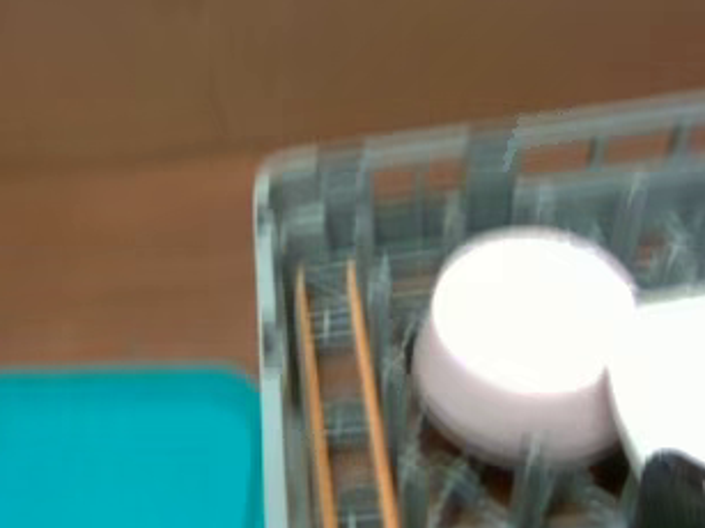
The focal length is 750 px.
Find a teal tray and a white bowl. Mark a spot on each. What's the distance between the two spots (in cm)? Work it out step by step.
Teal tray: pixel (90, 469), depth ≈ 43.1 cm
White bowl: pixel (529, 317), depth ≈ 35.0 cm
Difference in the image plane ≈ 24.7 cm
Depth difference = 43.1 - 35.0 = 8.1 cm
Straight-line distance = √(difference in the image plane² + depth difference²) = √(24.7² + 8.1²) = 26.0 cm
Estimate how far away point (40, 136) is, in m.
0.672
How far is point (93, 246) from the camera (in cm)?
59.1
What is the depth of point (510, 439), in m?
0.340
